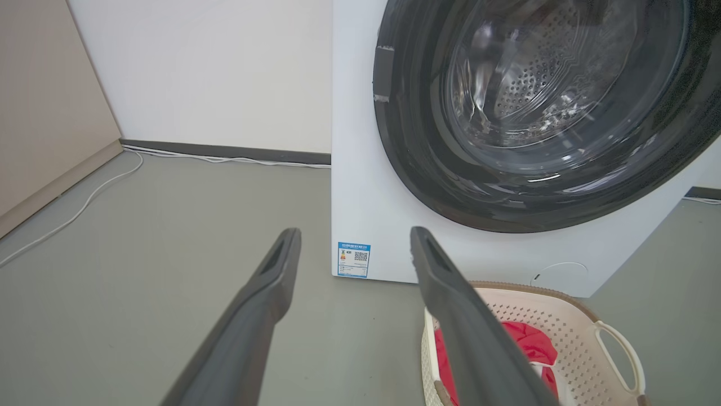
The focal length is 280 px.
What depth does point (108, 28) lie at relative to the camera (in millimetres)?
903

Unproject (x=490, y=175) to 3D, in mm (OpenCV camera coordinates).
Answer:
(233, -68, 482)

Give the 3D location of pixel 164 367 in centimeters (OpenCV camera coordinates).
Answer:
(-36.7, 29.3, 50.9)

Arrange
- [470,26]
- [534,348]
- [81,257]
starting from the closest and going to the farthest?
[470,26] → [534,348] → [81,257]

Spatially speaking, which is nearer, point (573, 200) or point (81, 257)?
point (573, 200)

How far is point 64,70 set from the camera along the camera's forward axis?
83.7 centimetres

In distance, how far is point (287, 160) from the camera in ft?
3.946

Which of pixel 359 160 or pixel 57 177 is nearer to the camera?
pixel 359 160

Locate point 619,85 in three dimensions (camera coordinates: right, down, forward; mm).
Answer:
(408, -199, 406)

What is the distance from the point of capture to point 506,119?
1.534ft

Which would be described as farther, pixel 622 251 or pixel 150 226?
pixel 150 226

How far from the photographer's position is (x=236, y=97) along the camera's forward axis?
102.3 centimetres

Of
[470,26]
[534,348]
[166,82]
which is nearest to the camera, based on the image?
[470,26]

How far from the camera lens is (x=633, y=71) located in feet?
1.276

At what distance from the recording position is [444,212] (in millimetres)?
519

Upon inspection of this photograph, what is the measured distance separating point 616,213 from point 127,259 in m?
1.122

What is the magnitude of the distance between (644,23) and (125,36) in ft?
4.476

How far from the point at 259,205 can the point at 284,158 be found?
0.335m

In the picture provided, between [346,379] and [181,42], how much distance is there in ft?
3.739

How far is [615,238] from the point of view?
1.783 ft

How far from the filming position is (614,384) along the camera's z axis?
15.86 inches

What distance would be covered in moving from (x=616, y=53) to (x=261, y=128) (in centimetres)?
109.0

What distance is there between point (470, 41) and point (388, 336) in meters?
0.559
